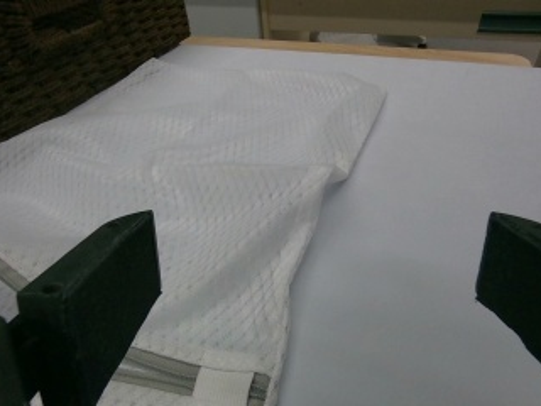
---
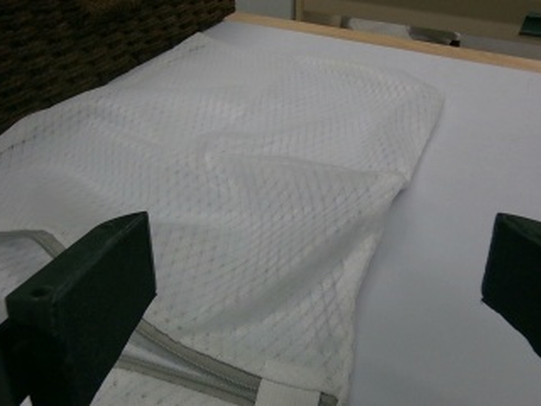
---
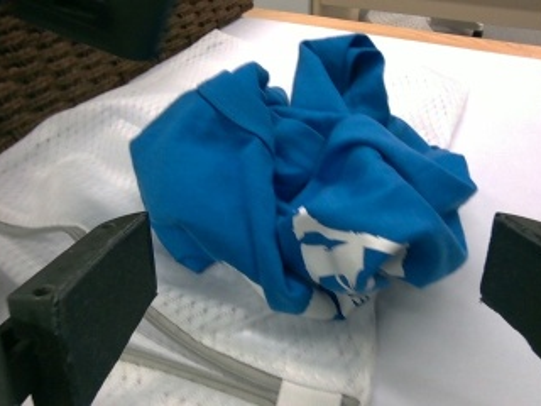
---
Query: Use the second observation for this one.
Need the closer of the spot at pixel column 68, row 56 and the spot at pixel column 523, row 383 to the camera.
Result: the spot at pixel column 523, row 383
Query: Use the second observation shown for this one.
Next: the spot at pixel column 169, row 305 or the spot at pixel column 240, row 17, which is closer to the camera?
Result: the spot at pixel column 169, row 305
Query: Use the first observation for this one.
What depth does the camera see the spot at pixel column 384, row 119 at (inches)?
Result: 11.9 inches
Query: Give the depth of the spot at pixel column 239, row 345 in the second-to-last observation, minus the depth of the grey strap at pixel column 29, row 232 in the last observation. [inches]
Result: -2.0 inches
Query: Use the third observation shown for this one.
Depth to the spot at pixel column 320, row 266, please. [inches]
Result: 5.5 inches
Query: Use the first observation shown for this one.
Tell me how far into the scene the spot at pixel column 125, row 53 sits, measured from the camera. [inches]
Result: 16.2 inches
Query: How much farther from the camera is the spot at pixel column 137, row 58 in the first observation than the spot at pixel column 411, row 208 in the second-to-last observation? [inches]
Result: 8.1 inches
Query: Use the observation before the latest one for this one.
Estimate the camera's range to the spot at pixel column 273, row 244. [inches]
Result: 7.6 inches
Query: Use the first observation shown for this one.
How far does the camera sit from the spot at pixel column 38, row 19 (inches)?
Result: 13.3 inches
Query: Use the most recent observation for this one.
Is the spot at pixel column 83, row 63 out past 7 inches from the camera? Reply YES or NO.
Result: YES
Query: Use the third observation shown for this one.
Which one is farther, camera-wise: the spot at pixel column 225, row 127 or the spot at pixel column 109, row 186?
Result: the spot at pixel column 109, row 186
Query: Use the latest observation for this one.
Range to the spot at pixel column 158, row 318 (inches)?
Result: 6.7 inches
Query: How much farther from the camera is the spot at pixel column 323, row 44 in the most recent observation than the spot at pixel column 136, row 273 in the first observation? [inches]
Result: 4.4 inches
